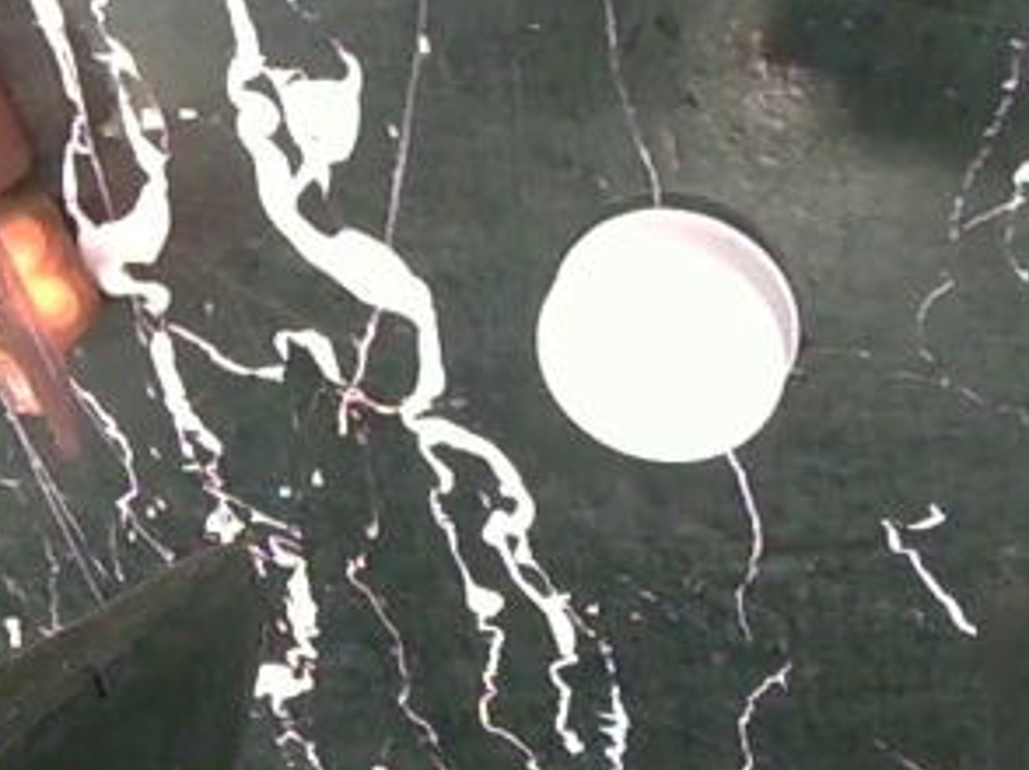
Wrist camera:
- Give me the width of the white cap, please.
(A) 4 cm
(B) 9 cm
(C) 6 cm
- A
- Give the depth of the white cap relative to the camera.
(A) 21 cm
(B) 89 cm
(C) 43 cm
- A
